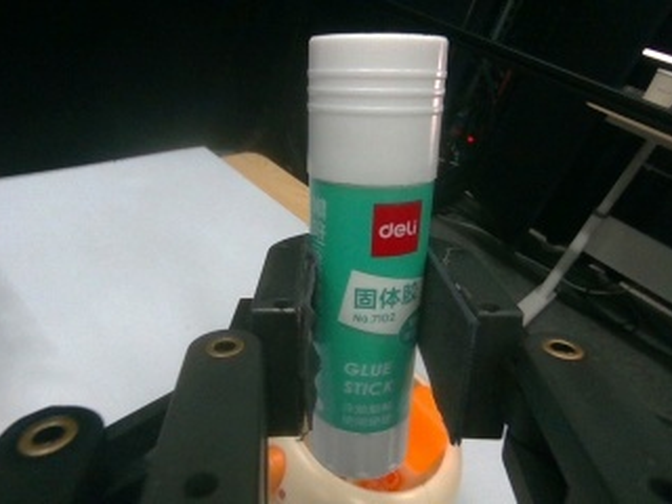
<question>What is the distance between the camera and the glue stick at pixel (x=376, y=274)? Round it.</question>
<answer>About 9 centimeters</answer>
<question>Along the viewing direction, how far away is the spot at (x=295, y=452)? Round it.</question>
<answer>About 19 centimeters</answer>
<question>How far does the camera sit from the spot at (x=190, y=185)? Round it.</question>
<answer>About 52 centimeters</answer>
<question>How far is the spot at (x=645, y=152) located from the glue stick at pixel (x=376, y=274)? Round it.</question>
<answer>About 162 centimeters</answer>
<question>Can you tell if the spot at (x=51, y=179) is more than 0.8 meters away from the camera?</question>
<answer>No</answer>
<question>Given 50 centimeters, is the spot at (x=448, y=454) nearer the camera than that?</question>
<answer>Yes</answer>
